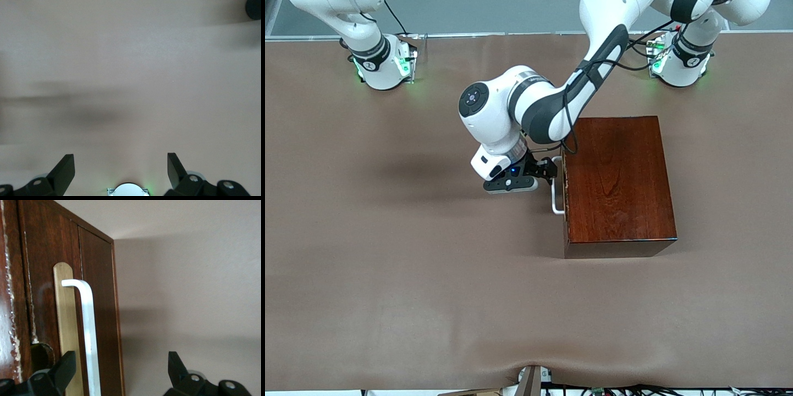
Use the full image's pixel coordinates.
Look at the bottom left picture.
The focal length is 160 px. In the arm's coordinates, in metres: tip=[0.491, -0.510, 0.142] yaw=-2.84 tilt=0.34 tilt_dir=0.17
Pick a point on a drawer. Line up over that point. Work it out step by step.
Drawer: at (47, 305)
Where the gripper would land: (152, 328)
Offset right in the image ≈ -0.066 m
Offset up in the image ≈ 0.057 m
Image right, in the arm's axes = (cos(yaw), sin(yaw)) = (cos(-2.84), sin(-2.84)) = (-0.955, -0.297)
Image up, in the arm's axes = (-sin(yaw), cos(yaw)) = (0.297, -0.955)
Move = offset right × image right + offset up × image up = -0.066 × (-0.955, -0.297) + 0.057 × (0.297, -0.955) = (0.080, -0.035) m
Goal = tip + move = (0.491, -0.510) + (0.080, -0.035) = (0.571, -0.545) m
Length of the move = √(0.080² + (-0.035)²) = 0.087 m
Lined up already (within 0.02 m)? 0.087 ≥ 0.02, so no
